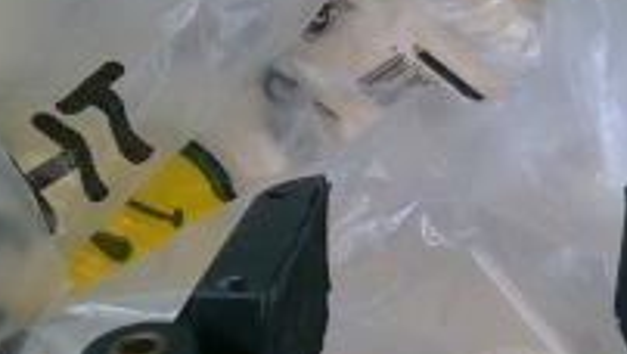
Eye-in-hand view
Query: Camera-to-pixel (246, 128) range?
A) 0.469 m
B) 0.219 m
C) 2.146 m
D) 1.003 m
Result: B
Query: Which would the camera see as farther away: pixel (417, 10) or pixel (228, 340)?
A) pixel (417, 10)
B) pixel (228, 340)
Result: A
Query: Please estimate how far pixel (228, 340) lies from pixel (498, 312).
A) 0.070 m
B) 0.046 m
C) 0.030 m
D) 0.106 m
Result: D
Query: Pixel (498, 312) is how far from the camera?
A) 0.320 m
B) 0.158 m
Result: B
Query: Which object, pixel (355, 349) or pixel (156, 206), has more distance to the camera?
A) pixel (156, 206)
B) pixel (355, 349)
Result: A
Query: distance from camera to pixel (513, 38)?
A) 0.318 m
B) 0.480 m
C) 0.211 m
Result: C
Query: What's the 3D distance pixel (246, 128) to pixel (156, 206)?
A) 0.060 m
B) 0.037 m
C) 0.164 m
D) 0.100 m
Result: B
